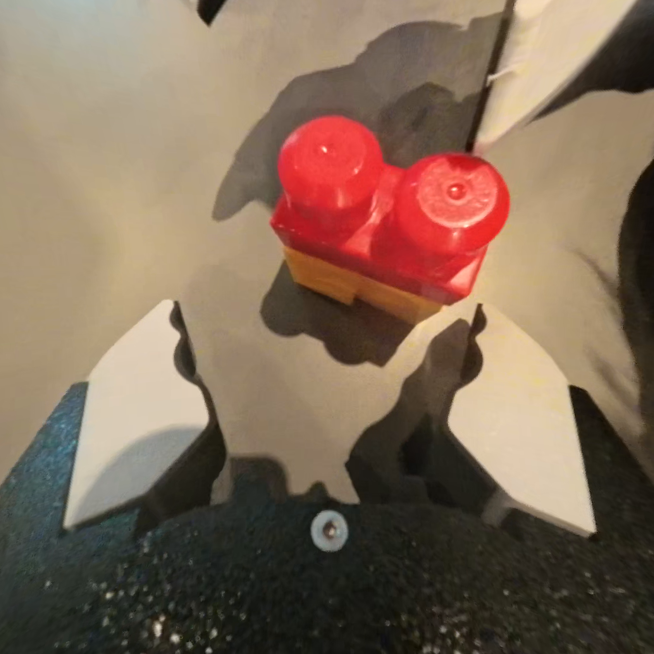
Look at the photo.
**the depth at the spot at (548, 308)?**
It's roughly 0.148 metres from the lens.

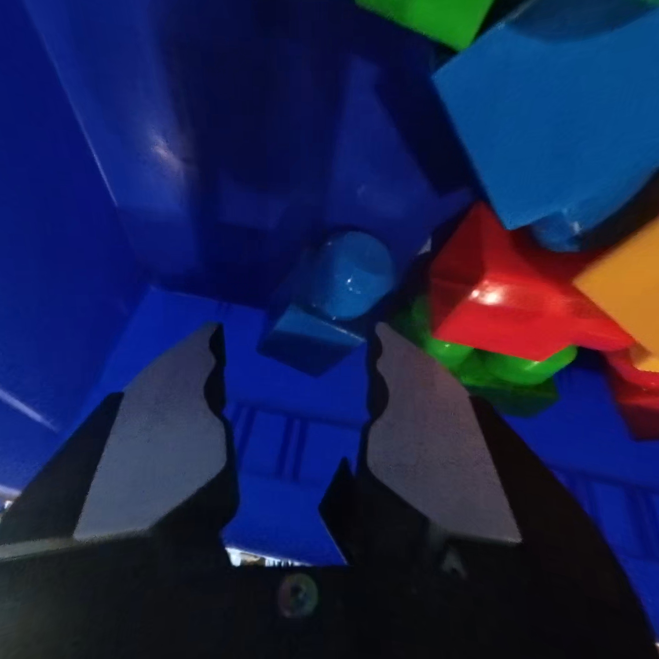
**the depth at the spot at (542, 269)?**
It's roughly 0.099 metres from the lens.

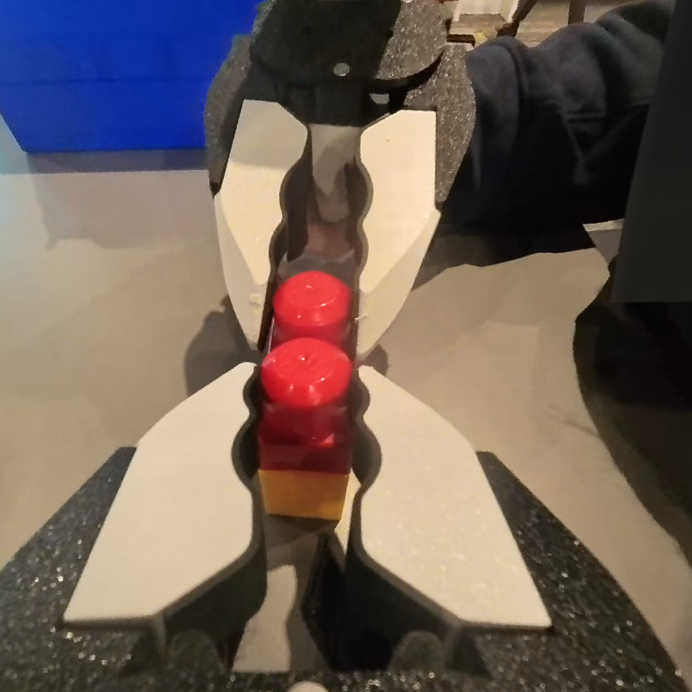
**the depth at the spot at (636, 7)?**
It's roughly 0.281 metres from the lens.

